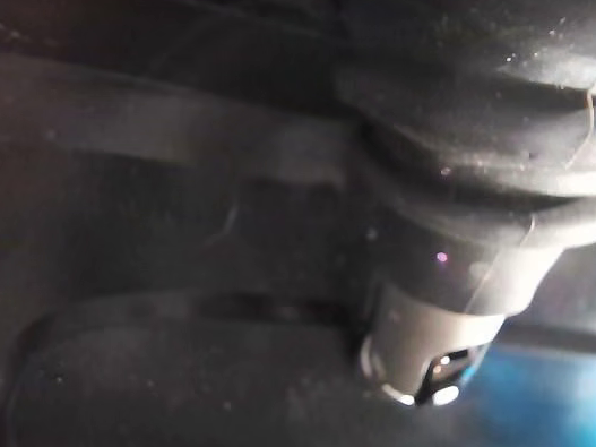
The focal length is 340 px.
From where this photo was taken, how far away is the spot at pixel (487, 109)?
0.062 m
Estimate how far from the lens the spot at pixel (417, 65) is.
0.066 m
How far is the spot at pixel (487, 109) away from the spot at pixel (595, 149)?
0.020 m
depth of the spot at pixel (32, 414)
0.116 m
